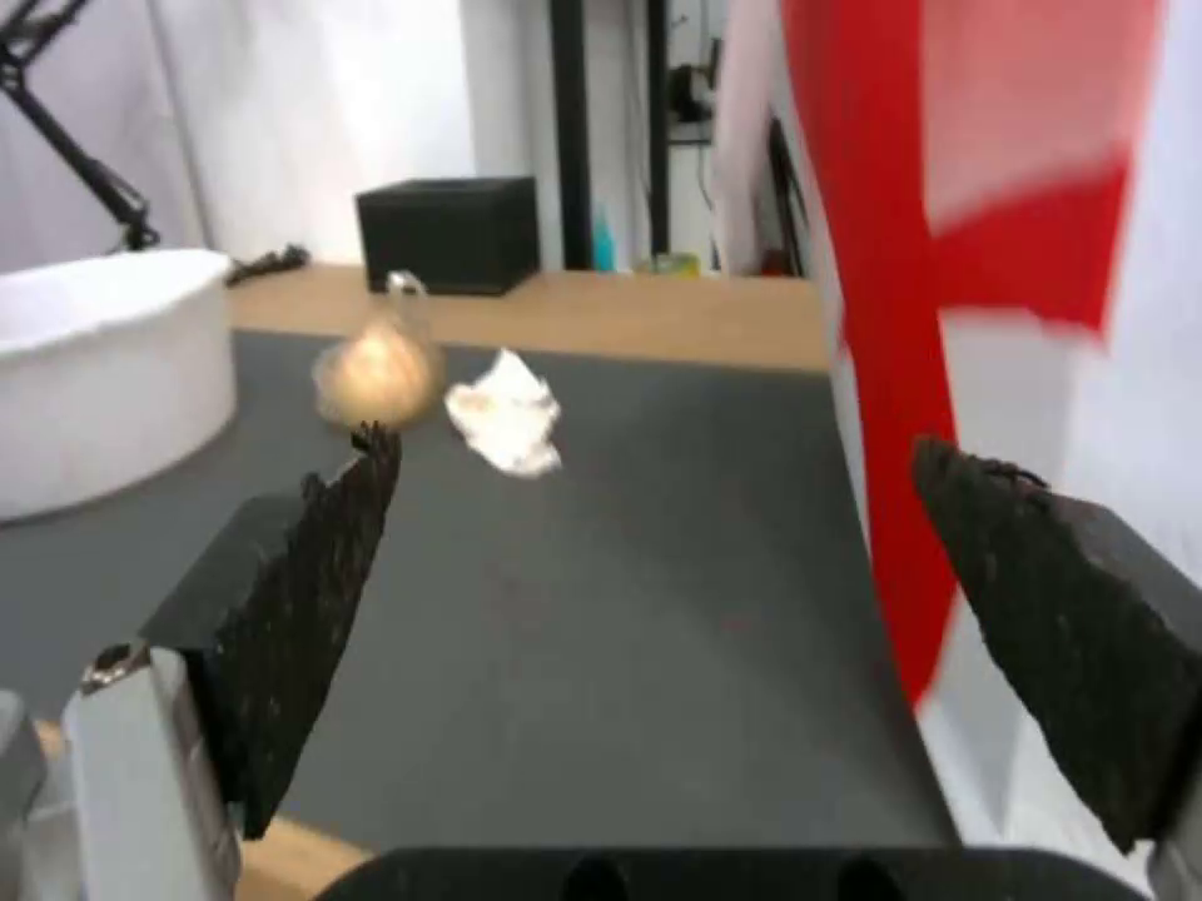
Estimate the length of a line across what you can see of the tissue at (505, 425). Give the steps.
Actual size ≈ 6.8 cm
Edges: (473, 450), (551, 392)
Size in pixels = sqrt((551 - 473)^2 + (450 - 392)^2) = 97 px
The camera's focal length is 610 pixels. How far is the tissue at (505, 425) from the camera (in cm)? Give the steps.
Depth = focal length * actual size / size in pixels = 610 * 6.8 / 97 = 42.8 cm
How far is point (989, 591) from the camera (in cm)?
9.9
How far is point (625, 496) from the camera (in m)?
0.387
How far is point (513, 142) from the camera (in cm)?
95.9
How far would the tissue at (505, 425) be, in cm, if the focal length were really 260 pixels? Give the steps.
Depth = focal length * actual size / size in pixels = 260 * 6.8 / 97 = 18.2 cm
